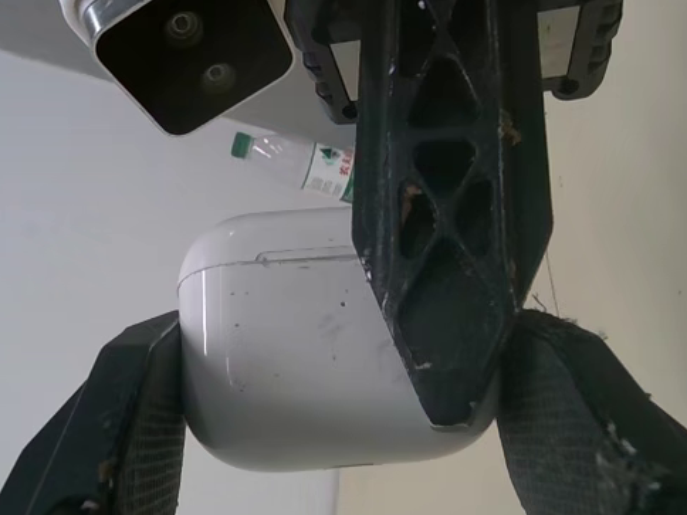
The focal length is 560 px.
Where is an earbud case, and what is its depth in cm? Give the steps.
Location: (266, 348)
Endpoints: (325, 209), (346, 466)
Apparent size = √((346 - 325)² + (466 - 209)²) = 258 px
Real size ≈ 4.2 cm
Depth = focal length · real size / apparent size = 560 · 4.2 / 258 = 9.1 cm
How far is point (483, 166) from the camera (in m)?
0.077
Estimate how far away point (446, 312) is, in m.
0.077
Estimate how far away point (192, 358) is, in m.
0.088
